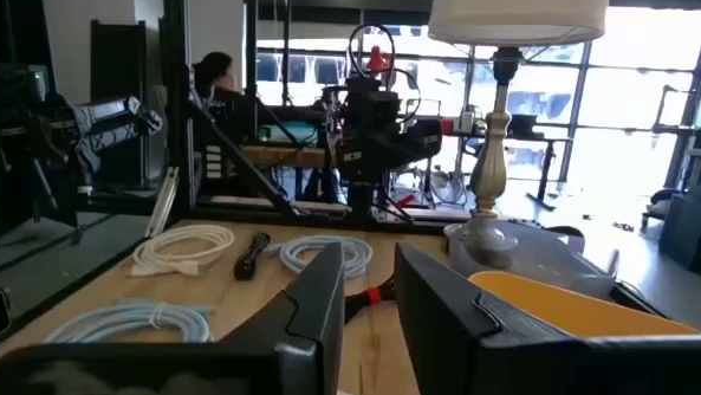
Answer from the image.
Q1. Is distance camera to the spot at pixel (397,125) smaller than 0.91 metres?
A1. Yes

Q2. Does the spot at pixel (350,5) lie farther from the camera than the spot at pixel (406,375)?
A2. Yes

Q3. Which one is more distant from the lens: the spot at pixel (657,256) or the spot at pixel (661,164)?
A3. Looks like the spot at pixel (661,164).

